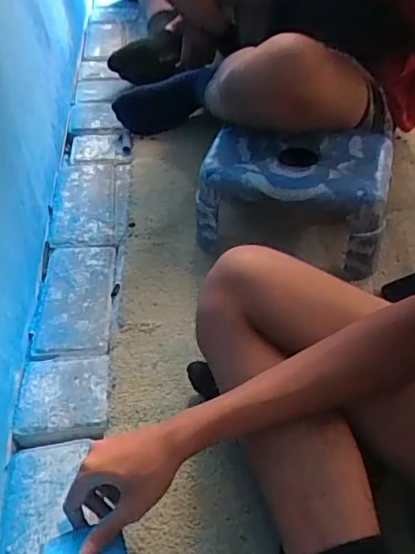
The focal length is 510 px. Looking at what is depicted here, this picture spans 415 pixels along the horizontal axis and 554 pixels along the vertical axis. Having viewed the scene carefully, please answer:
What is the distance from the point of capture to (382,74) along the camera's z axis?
810mm

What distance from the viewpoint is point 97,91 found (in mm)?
1130

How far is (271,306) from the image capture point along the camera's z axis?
20.80 inches

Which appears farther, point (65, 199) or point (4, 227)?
point (65, 199)

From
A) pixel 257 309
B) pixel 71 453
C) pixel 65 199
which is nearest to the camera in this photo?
pixel 257 309

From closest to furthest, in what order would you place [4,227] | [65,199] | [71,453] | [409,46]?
[71,453]
[4,227]
[409,46]
[65,199]

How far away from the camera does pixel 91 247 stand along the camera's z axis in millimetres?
825

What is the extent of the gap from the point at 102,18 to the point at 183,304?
1047 mm

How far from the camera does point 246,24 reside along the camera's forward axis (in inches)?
34.41

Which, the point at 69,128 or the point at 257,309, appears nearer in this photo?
the point at 257,309

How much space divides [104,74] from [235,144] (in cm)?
59.4

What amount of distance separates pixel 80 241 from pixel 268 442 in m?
0.494

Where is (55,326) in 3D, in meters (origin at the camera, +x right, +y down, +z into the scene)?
(-0.215, 0.070, 0.716)

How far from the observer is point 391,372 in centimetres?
46.9

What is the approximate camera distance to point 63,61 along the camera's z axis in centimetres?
111.4

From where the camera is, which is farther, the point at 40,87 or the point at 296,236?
the point at 40,87

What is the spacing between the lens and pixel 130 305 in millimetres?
730

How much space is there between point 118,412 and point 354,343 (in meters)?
0.302

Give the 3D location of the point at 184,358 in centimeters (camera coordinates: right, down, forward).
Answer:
(-3.0, 10.7, 66.2)

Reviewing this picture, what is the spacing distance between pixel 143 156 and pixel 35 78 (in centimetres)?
23.4

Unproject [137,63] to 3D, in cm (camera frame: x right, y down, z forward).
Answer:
(-15.5, -47.3, 112.1)

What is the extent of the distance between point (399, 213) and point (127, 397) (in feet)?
1.705

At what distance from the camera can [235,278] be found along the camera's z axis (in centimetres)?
53.2
